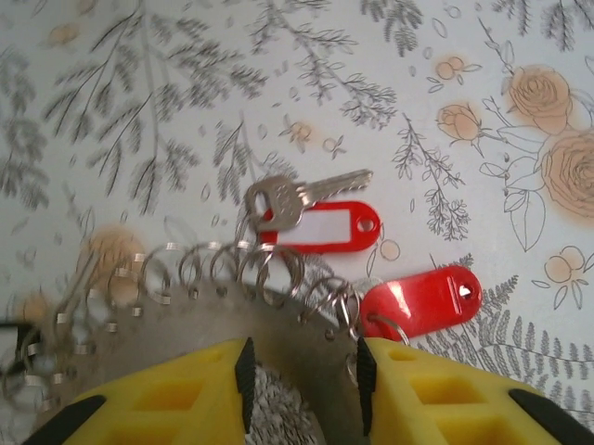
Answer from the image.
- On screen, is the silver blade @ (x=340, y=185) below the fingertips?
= no
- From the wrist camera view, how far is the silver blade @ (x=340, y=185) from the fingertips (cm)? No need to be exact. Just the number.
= 8
